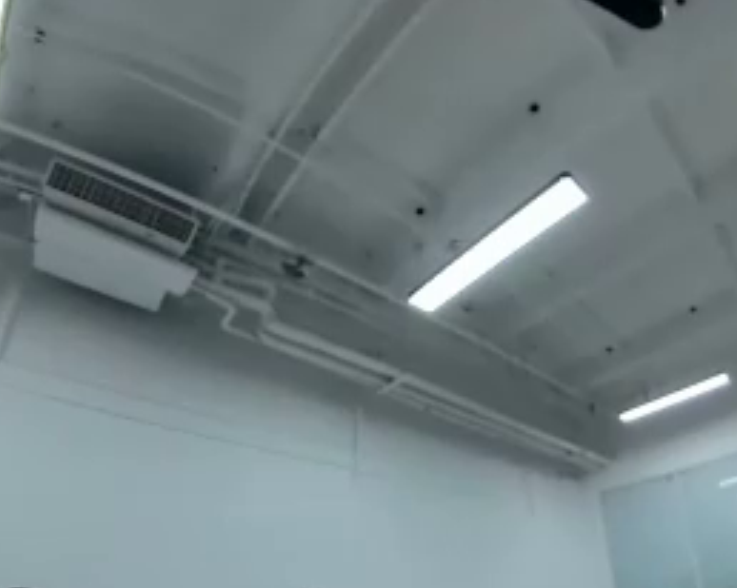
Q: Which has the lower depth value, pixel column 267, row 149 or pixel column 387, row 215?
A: Pixel column 267, row 149
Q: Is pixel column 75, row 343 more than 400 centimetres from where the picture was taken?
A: No
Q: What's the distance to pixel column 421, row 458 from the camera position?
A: 346 centimetres
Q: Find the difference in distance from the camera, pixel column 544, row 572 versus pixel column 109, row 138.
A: 103 centimetres
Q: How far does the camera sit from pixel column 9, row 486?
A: 176 centimetres
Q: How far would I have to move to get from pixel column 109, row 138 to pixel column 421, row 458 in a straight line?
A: 323 centimetres
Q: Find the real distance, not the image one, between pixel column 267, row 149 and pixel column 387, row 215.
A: 98 centimetres
